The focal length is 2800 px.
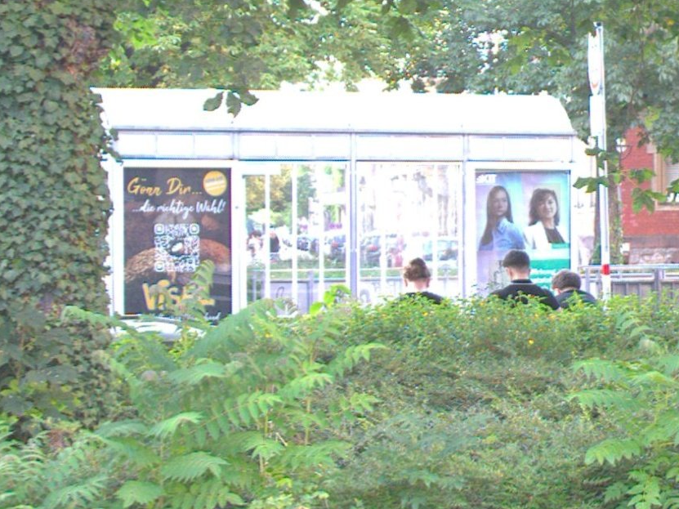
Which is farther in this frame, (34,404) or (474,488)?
(34,404)

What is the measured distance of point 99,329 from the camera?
548 inches

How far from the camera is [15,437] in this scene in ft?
38.3

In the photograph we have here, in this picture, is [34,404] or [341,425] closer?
[341,425]

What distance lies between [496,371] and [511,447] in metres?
2.22

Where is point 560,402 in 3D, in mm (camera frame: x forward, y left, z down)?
(13735, -1085, 725)

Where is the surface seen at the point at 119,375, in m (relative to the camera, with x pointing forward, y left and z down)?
(13.93, 1.09, 0.60)

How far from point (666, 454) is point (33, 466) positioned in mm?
2736

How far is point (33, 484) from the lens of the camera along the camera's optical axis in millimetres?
11531

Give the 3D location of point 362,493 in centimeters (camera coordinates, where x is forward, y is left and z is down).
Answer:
(1199, -10, 102)

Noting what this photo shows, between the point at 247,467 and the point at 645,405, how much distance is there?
1.70 m

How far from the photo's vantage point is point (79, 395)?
44.5 ft

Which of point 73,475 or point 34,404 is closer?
point 73,475

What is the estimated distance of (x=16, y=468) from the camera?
38.1 feet

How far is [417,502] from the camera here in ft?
39.1

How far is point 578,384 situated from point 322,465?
282 cm

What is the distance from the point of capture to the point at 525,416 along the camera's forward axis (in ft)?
43.7

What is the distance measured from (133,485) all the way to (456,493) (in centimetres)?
139

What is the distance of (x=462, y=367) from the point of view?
15.5 meters

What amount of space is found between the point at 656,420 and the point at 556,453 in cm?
99

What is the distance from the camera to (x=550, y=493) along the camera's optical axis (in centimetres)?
1196
